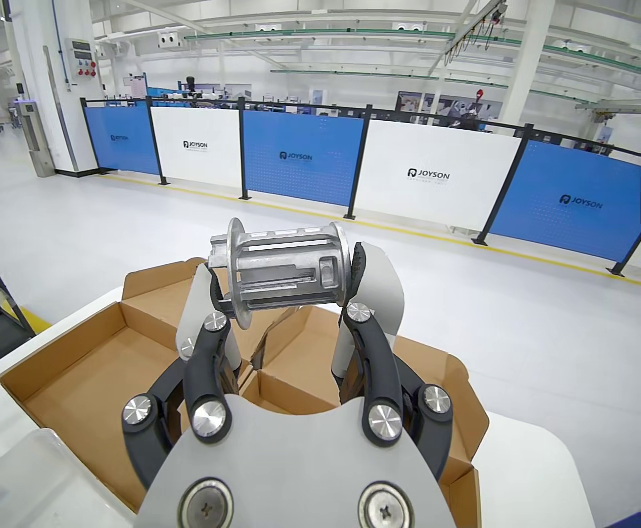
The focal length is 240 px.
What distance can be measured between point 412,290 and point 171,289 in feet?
5.05

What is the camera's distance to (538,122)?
3.72 metres

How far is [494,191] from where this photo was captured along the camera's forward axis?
218.5 cm

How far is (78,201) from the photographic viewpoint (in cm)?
271.5

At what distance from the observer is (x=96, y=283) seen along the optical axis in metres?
1.58

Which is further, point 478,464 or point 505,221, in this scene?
point 505,221

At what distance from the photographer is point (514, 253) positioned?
2.32 meters

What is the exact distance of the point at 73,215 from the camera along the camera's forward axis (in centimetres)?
239.7

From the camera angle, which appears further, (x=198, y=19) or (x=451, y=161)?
(x=198, y=19)

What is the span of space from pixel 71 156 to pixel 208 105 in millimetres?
2153

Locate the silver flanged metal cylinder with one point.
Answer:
[283, 273]

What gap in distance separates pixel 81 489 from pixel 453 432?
50.2 cm

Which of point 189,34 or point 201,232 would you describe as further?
point 189,34

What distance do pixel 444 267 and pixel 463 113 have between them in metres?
4.34

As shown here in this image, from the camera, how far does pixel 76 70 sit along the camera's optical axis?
3.06 m

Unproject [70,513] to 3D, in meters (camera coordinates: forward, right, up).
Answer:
(0.259, -0.278, -0.301)

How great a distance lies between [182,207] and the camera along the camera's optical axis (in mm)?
2768

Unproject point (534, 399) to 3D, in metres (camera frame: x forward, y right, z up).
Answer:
(1.036, 1.093, -0.636)
